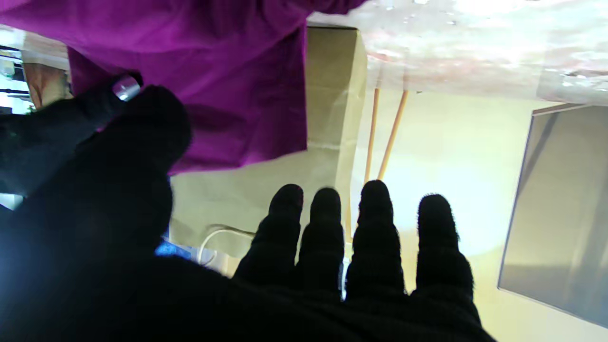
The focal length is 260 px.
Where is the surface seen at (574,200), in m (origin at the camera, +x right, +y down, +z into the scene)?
(0.526, 0.067, 0.501)

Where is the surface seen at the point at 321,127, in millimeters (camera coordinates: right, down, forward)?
(15, -39, 254)

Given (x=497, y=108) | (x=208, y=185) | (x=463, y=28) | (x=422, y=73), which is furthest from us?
(x=497, y=108)

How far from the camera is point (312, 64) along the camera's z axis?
0.253m

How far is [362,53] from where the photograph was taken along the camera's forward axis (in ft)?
0.894

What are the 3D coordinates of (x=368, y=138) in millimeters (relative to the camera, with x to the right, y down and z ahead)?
(157, -73, 651)

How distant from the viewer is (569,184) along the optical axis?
501 mm

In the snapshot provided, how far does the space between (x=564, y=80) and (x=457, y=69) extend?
135 mm

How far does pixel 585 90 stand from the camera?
367 millimetres

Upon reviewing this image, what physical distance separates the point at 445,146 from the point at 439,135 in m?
0.030

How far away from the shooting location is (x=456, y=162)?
0.593 meters

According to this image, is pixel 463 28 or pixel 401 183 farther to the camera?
pixel 401 183

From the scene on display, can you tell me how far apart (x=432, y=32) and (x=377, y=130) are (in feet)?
1.357

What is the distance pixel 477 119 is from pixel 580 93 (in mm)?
181

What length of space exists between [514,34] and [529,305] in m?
0.604

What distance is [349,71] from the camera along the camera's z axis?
0.796 feet

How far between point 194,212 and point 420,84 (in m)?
0.463

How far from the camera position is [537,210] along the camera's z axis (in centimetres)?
53.3

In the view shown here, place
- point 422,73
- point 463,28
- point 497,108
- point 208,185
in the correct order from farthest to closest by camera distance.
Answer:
point 497,108 → point 422,73 → point 208,185 → point 463,28

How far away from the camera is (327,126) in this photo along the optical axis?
0.252 meters

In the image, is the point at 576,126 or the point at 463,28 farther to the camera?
the point at 576,126

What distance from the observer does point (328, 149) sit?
0.254 metres

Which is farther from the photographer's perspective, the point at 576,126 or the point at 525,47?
the point at 576,126
